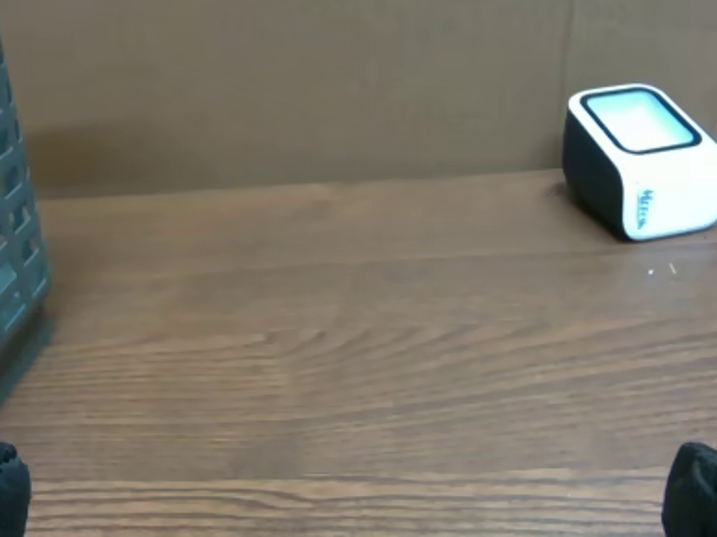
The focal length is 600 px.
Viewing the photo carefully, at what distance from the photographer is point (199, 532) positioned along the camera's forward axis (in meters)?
0.28

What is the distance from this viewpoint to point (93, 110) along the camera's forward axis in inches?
24.55

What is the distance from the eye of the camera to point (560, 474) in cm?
29.2

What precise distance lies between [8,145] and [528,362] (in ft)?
1.10

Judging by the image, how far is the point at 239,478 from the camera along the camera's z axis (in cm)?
30.1

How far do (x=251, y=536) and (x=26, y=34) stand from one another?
21.84 inches

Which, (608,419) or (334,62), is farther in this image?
(334,62)

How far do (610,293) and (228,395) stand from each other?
10.38 inches

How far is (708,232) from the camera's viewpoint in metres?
0.48

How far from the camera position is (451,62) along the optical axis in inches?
22.43

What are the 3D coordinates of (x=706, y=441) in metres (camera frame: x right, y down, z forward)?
(0.172, 0.086, 0.303)

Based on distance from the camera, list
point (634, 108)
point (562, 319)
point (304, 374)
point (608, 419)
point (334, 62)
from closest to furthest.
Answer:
point (608, 419) → point (304, 374) → point (562, 319) → point (634, 108) → point (334, 62)

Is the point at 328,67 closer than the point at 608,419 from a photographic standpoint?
No

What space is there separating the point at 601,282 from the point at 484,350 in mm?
117

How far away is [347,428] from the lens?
0.33 metres

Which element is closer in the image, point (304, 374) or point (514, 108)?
point (304, 374)

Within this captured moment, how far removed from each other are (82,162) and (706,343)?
2.017 feet

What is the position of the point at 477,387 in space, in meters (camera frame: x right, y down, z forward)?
(0.067, 0.068, 0.347)

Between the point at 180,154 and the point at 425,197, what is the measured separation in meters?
0.27

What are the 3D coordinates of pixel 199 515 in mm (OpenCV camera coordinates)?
(-76, 118, 283)

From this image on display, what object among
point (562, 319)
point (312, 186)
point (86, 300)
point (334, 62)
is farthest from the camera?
point (312, 186)

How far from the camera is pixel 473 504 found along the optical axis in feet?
0.92

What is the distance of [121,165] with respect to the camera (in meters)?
0.65
